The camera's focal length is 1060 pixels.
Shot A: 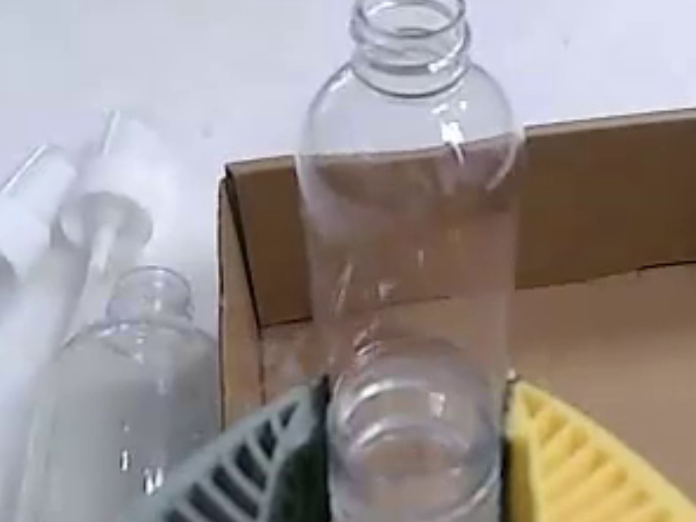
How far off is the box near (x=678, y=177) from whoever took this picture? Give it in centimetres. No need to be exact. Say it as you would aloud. Twenty-six centimetres
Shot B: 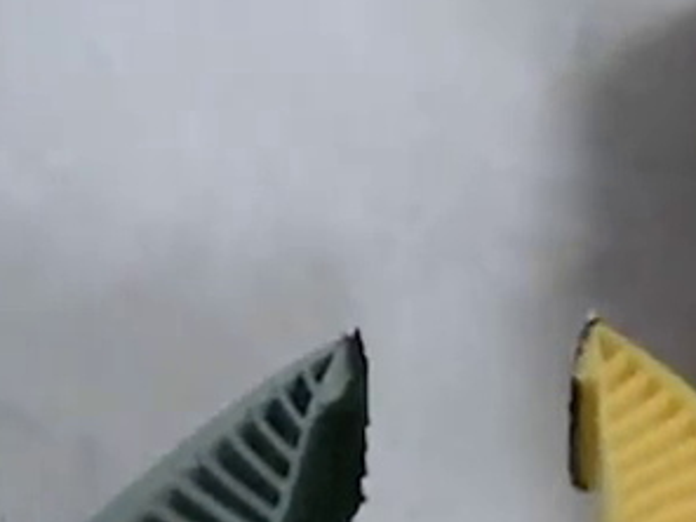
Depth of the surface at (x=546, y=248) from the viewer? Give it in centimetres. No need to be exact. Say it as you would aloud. Twenty centimetres
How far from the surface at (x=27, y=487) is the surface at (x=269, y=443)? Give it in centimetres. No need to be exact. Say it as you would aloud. Ten centimetres
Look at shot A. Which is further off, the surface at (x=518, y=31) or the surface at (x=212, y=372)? The surface at (x=518, y=31)
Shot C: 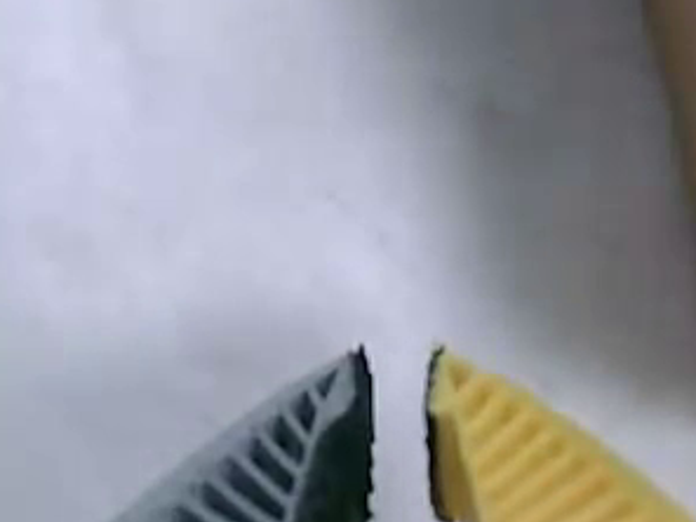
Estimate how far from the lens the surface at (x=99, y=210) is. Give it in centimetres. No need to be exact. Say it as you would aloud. Seventeen centimetres
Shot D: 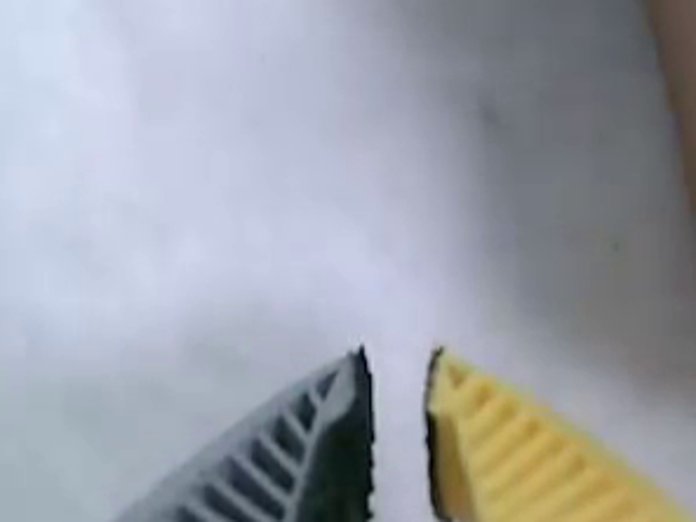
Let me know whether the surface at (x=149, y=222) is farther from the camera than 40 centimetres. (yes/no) No
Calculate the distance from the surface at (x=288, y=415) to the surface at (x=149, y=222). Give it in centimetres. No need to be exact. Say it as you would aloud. Six centimetres
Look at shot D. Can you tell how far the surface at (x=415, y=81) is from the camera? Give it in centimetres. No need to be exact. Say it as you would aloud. Seventeen centimetres
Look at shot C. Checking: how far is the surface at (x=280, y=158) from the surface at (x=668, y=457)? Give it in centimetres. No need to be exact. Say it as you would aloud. Seven centimetres
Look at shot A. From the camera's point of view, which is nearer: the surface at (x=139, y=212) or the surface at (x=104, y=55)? The surface at (x=139, y=212)
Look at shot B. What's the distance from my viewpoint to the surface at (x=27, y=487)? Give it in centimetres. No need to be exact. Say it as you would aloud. Twenty centimetres
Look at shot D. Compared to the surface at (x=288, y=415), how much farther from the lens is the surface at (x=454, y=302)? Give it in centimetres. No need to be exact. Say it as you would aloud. Four centimetres
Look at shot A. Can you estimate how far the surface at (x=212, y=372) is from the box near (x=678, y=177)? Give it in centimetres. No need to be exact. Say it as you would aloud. Thirteen centimetres
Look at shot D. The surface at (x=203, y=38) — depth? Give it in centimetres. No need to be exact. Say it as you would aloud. Seventeen centimetres
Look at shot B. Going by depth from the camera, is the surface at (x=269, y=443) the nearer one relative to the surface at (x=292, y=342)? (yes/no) Yes
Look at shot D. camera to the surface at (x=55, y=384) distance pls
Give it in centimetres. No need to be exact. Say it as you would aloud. Seventeen centimetres
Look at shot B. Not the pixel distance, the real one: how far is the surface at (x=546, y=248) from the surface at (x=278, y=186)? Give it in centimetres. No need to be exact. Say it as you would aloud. Five centimetres
